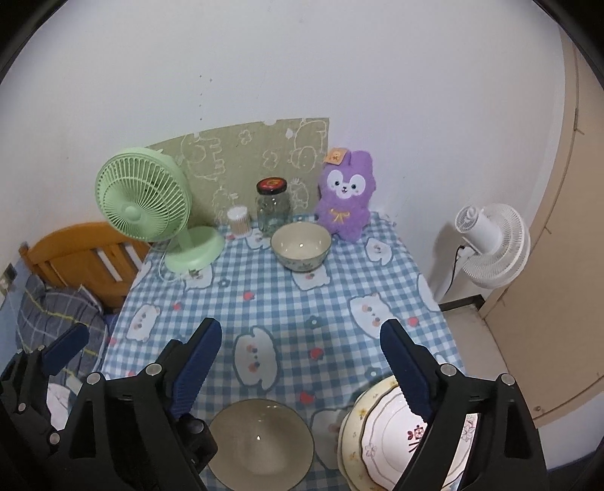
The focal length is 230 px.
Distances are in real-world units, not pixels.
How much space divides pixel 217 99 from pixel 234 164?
0.582 ft

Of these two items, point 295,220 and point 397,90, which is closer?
point 397,90

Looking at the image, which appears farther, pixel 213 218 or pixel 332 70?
pixel 213 218

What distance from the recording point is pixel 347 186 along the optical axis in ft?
1.670

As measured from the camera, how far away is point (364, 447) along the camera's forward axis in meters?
0.211

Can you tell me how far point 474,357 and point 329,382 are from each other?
3.853 ft

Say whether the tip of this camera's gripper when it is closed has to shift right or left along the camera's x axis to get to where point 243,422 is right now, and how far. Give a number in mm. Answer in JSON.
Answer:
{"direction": "left", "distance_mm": 71}

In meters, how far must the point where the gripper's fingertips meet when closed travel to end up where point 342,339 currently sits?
0.281

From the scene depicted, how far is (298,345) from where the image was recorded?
379 mm

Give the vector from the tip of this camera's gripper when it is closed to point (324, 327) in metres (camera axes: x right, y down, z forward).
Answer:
(0.042, 0.085, 0.273)

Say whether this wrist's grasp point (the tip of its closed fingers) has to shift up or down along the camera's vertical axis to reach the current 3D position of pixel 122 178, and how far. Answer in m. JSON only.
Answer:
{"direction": "up", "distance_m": 0.172}

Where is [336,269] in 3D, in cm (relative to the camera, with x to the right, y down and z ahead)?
(7.9, 2.1, 49.8)

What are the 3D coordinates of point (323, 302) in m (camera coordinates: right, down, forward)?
(0.045, 0.083, 0.439)

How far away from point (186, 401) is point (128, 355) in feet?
1.431

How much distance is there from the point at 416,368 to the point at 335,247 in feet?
1.589

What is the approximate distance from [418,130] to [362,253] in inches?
14.76

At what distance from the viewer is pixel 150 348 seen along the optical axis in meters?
0.366

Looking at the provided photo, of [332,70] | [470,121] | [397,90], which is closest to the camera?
[332,70]

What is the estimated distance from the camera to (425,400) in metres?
0.063

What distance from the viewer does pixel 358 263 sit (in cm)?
51.3

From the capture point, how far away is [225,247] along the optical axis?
0.573 metres

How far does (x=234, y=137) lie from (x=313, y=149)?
0.197 meters

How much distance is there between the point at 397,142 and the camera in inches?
20.61

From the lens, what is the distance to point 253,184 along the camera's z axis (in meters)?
0.580

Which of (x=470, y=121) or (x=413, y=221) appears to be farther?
(x=413, y=221)

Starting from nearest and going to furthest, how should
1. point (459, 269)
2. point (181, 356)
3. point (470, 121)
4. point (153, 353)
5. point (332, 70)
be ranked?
point (181, 356) → point (153, 353) → point (332, 70) → point (470, 121) → point (459, 269)

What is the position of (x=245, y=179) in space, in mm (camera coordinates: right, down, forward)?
(-142, -207, 566)
